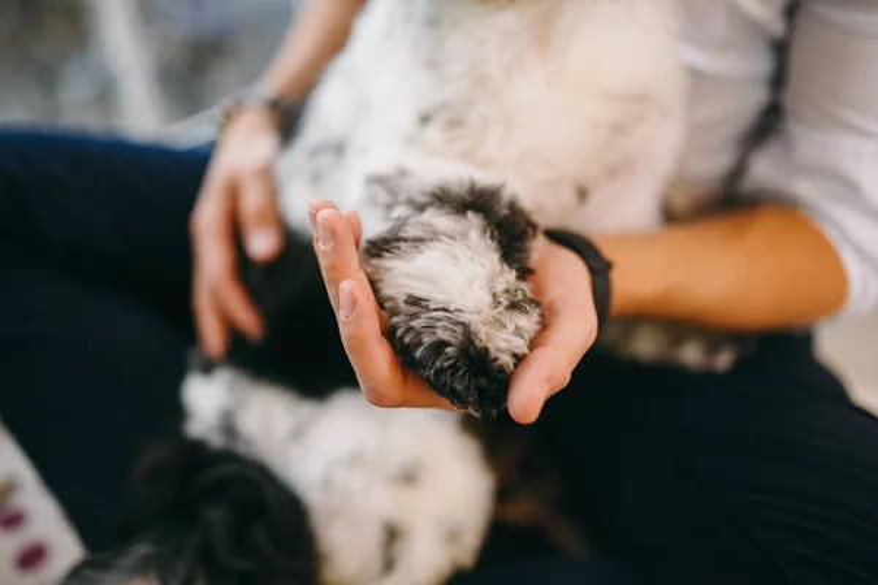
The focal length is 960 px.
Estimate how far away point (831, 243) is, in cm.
62.4
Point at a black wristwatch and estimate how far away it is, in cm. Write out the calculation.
Pixel: (594, 269)
Edge pixels: (564, 230), (609, 318)
Size in the image = sqrt((609 - 564)^2 + (318 - 230)^2) = 99 px
Real size ≈ 5.5 cm
Distance from the camera = focal length * real size / size in the image = 960 * 5.5 / 99 = 53.3 cm
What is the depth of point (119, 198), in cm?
69.6
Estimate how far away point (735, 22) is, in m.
0.605
